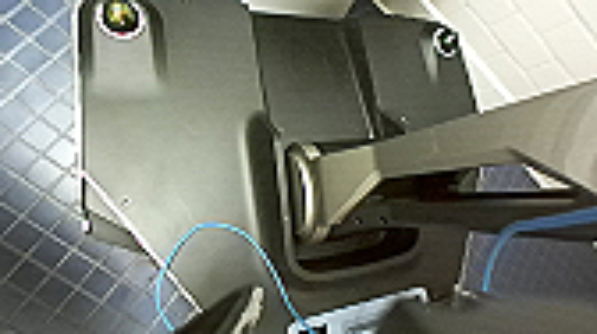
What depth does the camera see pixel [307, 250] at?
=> approximately 0.452 m
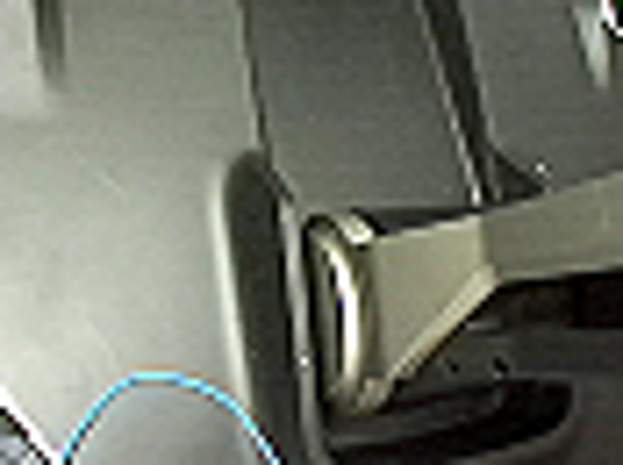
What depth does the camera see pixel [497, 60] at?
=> approximately 0.543 m
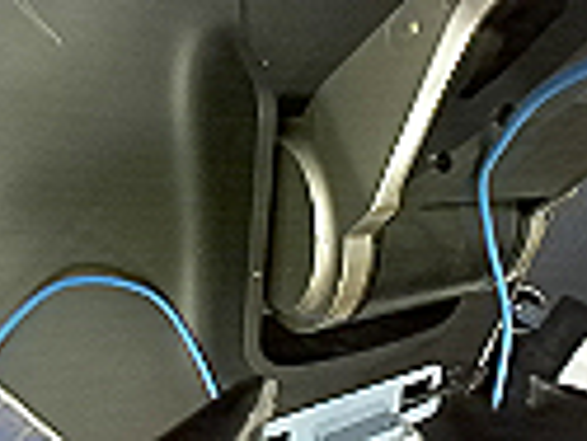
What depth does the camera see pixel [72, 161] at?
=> approximately 0.221 m
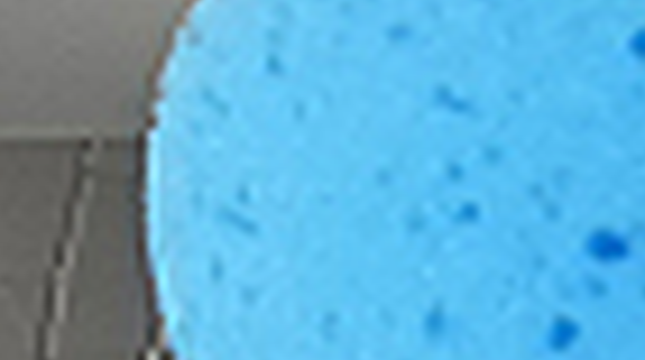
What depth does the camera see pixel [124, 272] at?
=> approximately 0.615 m
